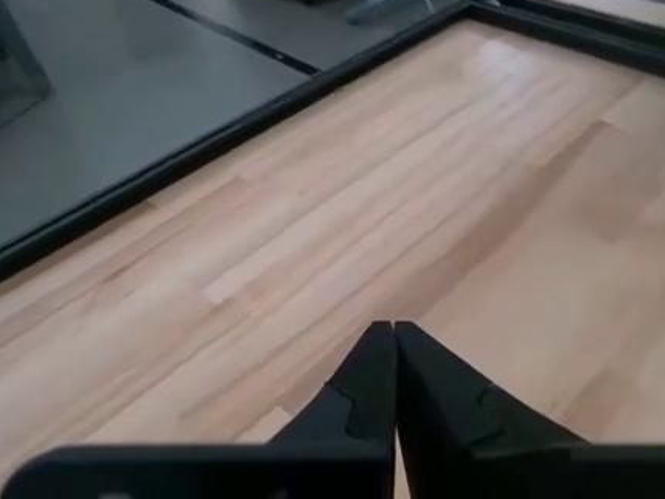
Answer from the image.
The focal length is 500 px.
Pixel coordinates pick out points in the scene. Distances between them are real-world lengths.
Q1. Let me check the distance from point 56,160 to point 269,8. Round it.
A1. roughly 164 cm

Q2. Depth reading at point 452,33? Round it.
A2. roughly 66 cm

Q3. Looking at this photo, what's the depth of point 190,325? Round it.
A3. roughly 37 cm

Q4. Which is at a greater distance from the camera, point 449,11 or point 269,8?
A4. point 269,8

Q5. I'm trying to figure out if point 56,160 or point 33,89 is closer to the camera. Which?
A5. point 56,160

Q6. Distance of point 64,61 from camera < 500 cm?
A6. yes

